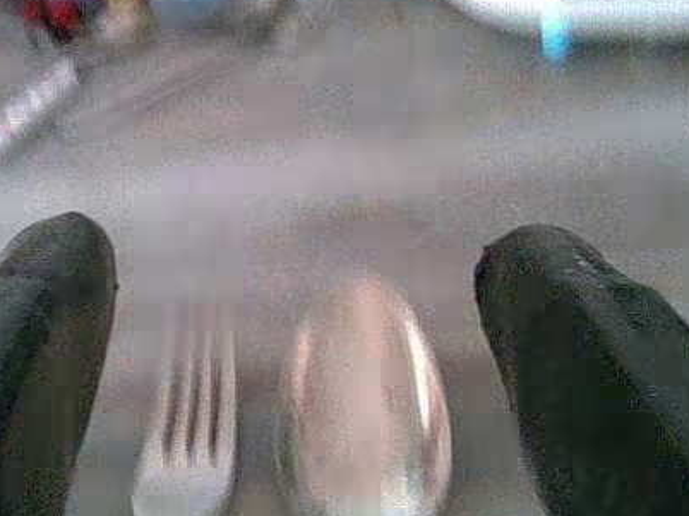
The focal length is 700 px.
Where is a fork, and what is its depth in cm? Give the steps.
Pixel: (179, 462)
Endpoints: (134, 474), (232, 490)
Size in the image = sqrt((232 - 134)^2 + (490 - 474)^2) = 99 px
Actual size ≈ 2.4 cm
Depth = focal length * actual size / size in the image = 700 * 2.4 / 99 = 17.0 cm
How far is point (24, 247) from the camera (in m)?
0.088
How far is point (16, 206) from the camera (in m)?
0.277
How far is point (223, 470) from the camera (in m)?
0.163
